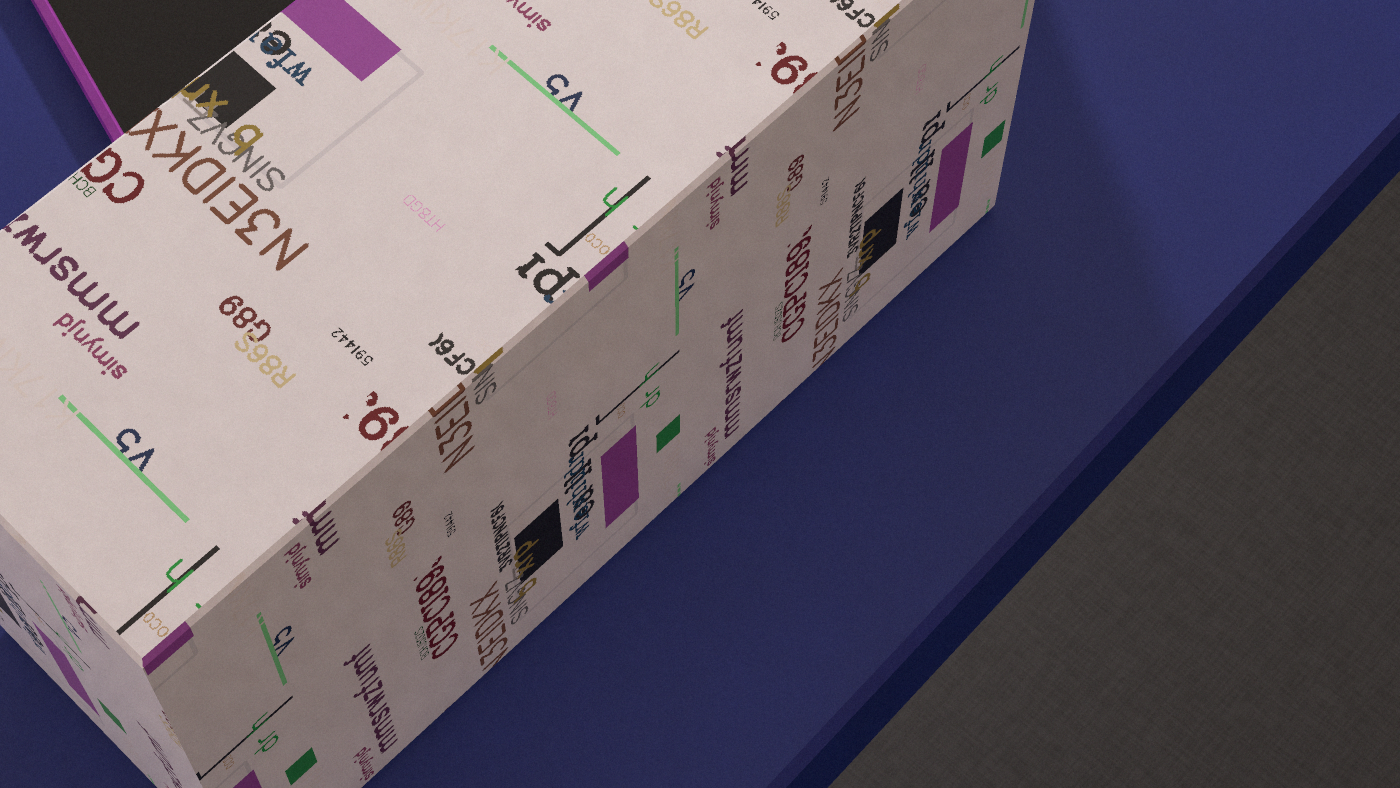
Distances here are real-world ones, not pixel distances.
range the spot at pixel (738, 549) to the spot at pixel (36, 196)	6 in.
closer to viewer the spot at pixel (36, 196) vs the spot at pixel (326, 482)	The spot at pixel (326, 482).
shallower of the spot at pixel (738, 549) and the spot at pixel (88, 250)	The spot at pixel (88, 250).
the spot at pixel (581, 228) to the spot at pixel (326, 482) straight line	2 in.
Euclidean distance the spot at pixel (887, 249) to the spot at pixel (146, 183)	5 in.
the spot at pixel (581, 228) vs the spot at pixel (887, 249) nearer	The spot at pixel (581, 228).
